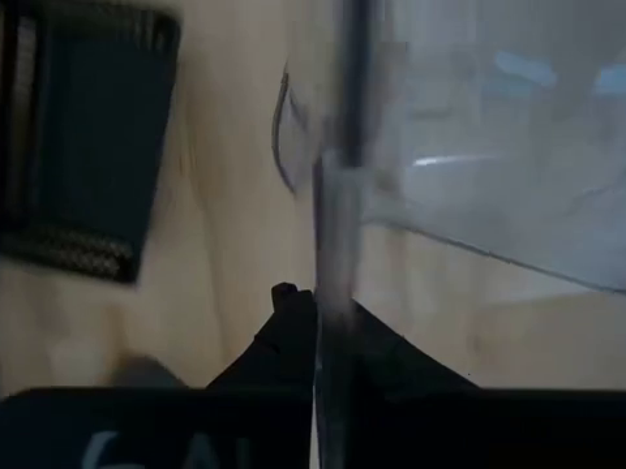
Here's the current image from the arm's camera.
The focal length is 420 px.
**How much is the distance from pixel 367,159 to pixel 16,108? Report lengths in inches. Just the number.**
9.1

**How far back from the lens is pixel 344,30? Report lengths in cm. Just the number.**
27.2

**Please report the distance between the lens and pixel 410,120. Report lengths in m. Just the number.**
0.286

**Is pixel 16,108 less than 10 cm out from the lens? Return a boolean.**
False

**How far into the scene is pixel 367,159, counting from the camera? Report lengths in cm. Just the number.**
29.0

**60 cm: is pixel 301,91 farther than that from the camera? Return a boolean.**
False

